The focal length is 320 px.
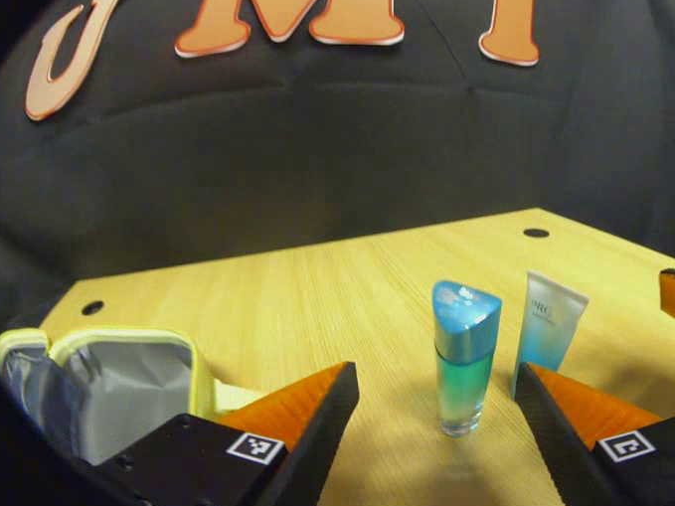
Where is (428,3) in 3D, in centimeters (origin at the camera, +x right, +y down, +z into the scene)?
(11.4, -49.7, 38.0)

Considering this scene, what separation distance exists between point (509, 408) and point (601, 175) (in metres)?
0.74

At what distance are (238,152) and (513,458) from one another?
57.2 centimetres

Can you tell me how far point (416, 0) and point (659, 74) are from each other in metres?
0.58

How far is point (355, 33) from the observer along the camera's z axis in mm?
408

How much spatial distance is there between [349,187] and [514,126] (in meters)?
0.39

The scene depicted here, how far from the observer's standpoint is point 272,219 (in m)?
0.58

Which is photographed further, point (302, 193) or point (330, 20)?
point (302, 193)

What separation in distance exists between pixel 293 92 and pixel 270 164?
139 millimetres

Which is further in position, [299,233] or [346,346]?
[299,233]

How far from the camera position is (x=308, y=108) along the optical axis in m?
0.48

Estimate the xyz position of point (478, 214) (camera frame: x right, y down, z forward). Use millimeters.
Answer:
(317, -100, 664)

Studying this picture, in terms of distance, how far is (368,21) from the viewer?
39.6 cm

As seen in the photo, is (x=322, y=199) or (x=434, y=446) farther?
(x=322, y=199)

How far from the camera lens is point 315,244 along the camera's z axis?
2.039ft

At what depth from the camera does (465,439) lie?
0.20m

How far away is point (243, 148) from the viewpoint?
49.4 cm

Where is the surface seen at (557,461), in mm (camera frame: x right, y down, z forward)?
(63, 83, 65)

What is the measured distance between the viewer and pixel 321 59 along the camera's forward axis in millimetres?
429

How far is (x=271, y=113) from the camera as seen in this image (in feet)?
1.54

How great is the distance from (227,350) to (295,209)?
31.3 cm
